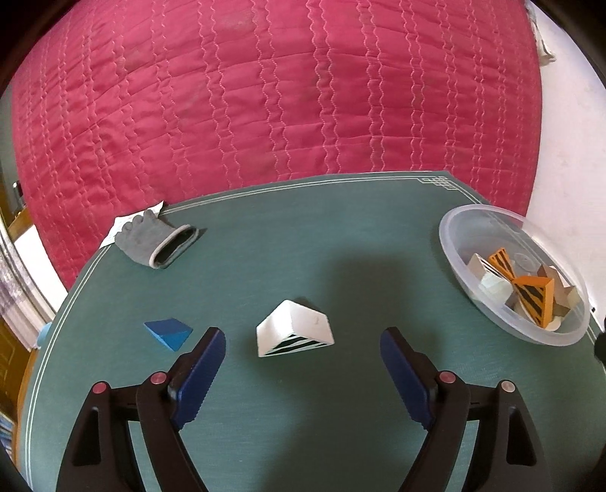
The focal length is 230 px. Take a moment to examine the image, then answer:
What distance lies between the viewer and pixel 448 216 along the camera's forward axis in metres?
0.228

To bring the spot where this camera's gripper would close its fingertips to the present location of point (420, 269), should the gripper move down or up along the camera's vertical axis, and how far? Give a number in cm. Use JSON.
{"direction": "up", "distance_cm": 3.1}

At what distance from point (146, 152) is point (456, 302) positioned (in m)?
0.551

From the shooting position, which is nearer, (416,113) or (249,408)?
(249,408)

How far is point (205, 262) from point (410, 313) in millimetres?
229

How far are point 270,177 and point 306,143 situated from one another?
9.7cm

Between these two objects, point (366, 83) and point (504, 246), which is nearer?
point (504, 246)

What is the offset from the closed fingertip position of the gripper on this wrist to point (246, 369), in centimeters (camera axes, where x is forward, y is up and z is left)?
(2.8, -4.3, 4.3)

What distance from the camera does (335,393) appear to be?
5.50 inches

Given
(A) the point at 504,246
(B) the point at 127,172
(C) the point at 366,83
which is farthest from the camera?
(B) the point at 127,172

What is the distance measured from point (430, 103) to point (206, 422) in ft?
1.998

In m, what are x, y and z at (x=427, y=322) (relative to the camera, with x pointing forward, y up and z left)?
(0.173, -0.047, -0.103)

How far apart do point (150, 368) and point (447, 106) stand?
2.172 feet

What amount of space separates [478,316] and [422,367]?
145 mm

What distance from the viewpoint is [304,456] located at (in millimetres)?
108

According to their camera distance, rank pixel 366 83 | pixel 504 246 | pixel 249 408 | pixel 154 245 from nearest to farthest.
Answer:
pixel 249 408, pixel 504 246, pixel 154 245, pixel 366 83

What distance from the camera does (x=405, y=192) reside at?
360 mm

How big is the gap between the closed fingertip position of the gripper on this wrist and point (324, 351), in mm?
48

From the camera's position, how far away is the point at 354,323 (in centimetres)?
18.2

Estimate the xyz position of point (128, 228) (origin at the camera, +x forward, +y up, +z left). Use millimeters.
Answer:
(325, 67, 314)

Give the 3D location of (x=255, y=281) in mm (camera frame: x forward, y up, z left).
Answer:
(230, -16, 49)

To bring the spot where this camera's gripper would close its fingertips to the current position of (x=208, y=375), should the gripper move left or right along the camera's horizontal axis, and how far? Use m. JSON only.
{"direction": "left", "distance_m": 0.041}

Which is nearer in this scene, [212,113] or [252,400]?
[252,400]

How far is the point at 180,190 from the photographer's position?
0.411 m

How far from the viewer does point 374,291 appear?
8.11 inches

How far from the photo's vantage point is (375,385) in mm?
140

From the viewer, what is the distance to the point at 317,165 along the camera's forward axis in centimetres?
42.9
